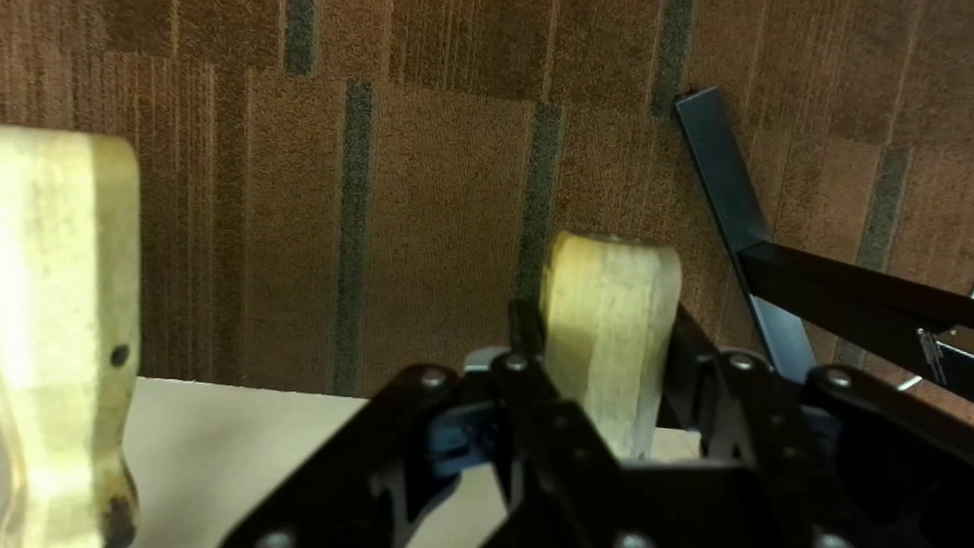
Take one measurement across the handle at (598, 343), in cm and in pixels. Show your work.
Actual size ≈ 3.2 cm
Opposite edges: (545, 333), (666, 356)
Apparent size = √((666 − 545)² + (356 − 333)²) = 123 px
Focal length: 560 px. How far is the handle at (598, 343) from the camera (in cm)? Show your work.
Depth = focal length × actual size ÷ apparent size = 560 × 3.2 ÷ 123 = 14.6 cm
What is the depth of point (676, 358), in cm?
14.5
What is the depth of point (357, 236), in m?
1.03
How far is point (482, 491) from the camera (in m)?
0.34
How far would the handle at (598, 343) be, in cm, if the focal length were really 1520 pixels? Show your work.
Depth = focal length × actual size ÷ apparent size = 1520 × 3.2 ÷ 123 = 39.5 cm
